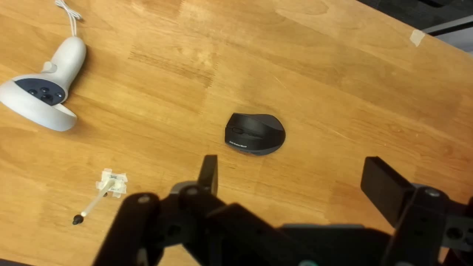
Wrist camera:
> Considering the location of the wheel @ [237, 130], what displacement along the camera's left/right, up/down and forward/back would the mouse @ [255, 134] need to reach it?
left 2.8 centimetres, then up 0.7 centimetres, then forward 0.3 centimetres
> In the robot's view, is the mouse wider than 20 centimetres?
nope
